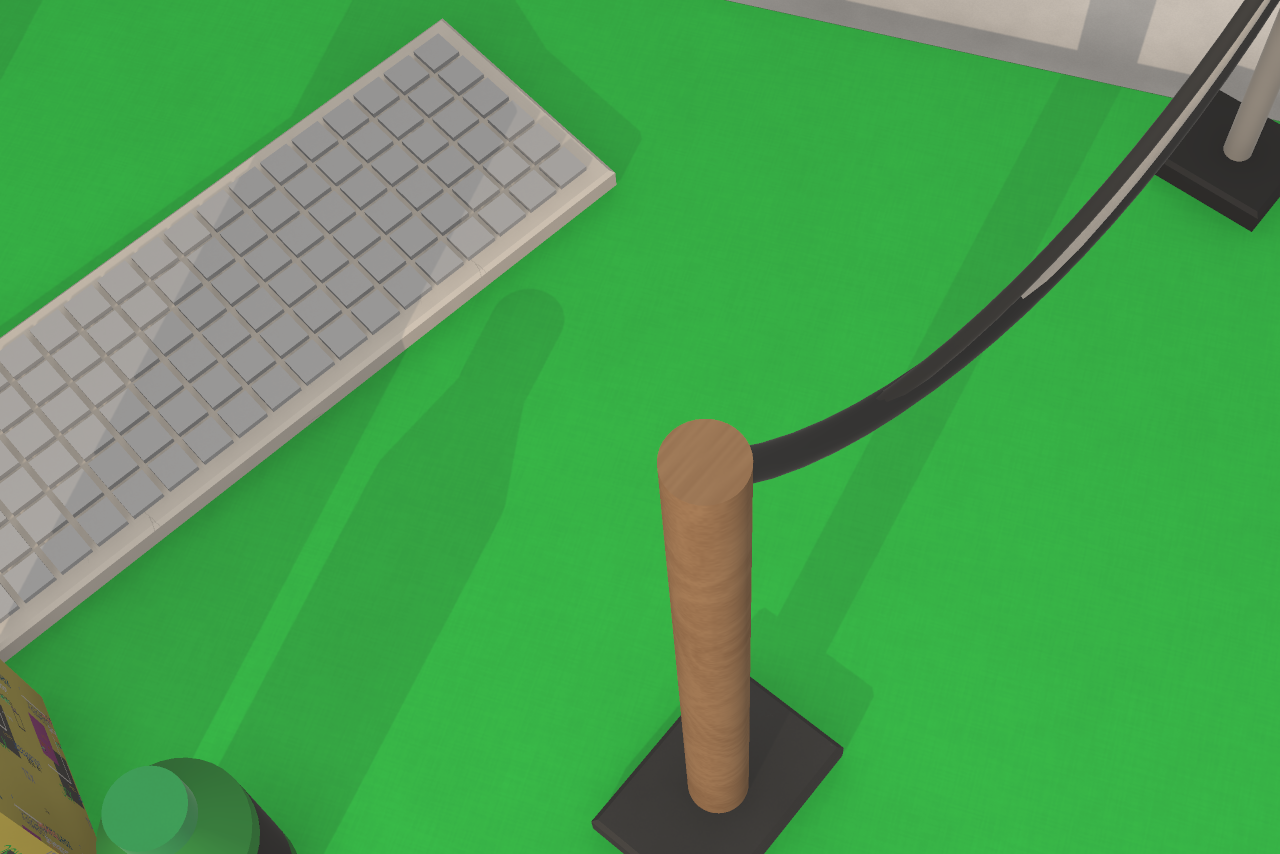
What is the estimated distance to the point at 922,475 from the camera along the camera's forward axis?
791 mm

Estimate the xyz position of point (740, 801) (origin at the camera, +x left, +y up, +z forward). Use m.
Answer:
(-0.040, -0.148, 0.712)

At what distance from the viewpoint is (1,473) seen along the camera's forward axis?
79.5cm

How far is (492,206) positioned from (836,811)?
32.1 cm

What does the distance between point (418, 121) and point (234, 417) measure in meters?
0.175

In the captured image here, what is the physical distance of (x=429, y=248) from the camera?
2.757 feet

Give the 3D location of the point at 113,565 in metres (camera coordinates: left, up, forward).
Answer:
(0.228, -0.060, 0.780)

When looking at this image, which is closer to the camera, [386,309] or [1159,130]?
[1159,130]

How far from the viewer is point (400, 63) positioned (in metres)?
0.886

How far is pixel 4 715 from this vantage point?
2.237 ft

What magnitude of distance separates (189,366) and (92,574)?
4.09 inches

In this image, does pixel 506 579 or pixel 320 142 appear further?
pixel 320 142

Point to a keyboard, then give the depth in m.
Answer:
(264, 311), 0.826 m

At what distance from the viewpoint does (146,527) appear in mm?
783

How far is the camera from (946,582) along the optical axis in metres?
0.768

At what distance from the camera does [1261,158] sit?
839 mm

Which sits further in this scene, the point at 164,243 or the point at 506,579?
the point at 164,243

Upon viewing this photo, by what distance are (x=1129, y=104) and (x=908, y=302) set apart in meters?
0.157
